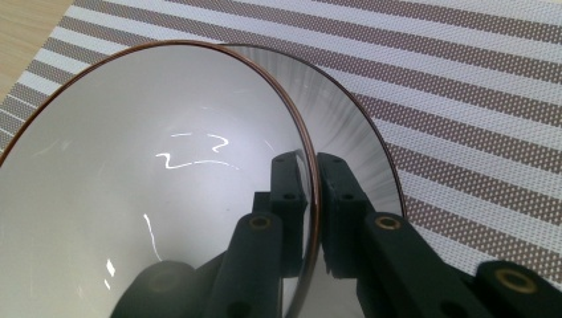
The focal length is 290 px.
1. Which is closest to the camera between the surface at (161, 224) and the surface at (549, 236)?
It's the surface at (549, 236).
2. Which is closest to the camera between the surface at (472, 216) and the surface at (399, 125)?
It's the surface at (472, 216).
3. Which is closest to the camera between the surface at (122, 19) and the striped mat seen at (464, 85)?
It's the striped mat seen at (464, 85).
4. Which is closest to the camera between the surface at (125, 268) and the surface at (499, 240)?
It's the surface at (499, 240).
5. what is distance between the striped mat seen at (464, 85) and the surface at (399, 125)
(in centimeters)
About 4.0 cm apart.
6. If you stretched a string from the surface at (472, 216) straight to the surface at (549, 236), how long would it be? (in centimeters)
About 2.9 cm, straight-line.
7. What is the Euclidean distance between the surface at (161, 224) and the surface at (122, 19)? (in centimeters)
Somewhere around 17.0 cm.
8. how far between the surface at (499, 240) and the surface at (125, 268)
(in centimeters)
Straight line: 18.1 cm.
